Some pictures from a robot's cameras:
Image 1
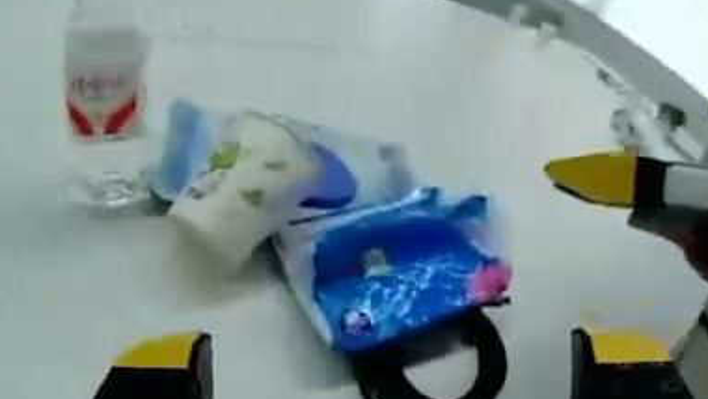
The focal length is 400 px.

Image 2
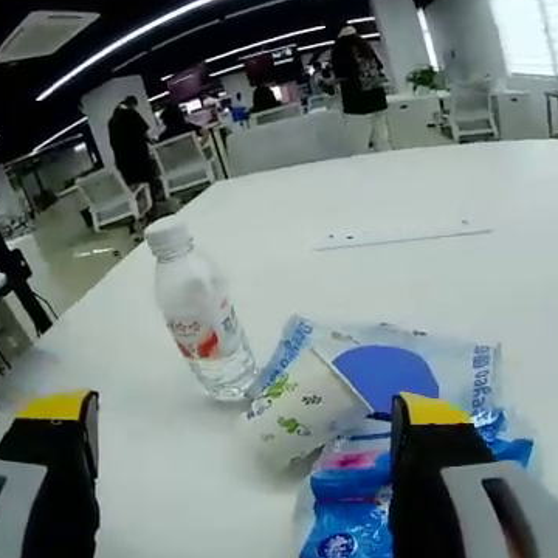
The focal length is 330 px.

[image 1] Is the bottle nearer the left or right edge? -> Left
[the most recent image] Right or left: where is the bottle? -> Left
